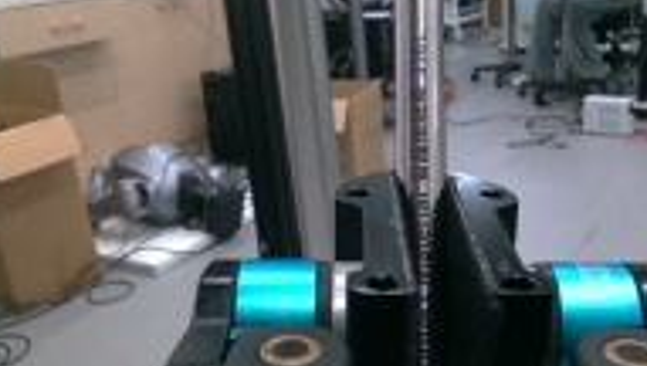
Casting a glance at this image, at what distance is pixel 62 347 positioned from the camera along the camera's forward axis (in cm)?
189.7

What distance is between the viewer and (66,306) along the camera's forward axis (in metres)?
2.127

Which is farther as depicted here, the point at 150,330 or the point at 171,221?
the point at 171,221

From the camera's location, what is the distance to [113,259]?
2342mm

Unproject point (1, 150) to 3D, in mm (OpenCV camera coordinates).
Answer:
(-842, -83, 1948)

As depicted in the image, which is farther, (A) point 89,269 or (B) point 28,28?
(B) point 28,28

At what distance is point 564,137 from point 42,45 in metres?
2.254

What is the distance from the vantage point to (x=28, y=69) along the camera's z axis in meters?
2.181

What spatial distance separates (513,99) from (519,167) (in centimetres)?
121.2

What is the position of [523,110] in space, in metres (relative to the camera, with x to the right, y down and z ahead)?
(1.080, -0.391, 3.939)

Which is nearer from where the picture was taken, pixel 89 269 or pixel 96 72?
pixel 89 269

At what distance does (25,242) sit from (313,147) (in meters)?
2.010

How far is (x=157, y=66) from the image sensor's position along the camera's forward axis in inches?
124.65

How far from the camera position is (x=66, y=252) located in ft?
7.162

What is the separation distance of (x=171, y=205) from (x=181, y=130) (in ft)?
2.795

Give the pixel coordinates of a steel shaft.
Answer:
(411,52)

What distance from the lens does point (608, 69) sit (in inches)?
153.50

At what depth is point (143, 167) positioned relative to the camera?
252.9 centimetres
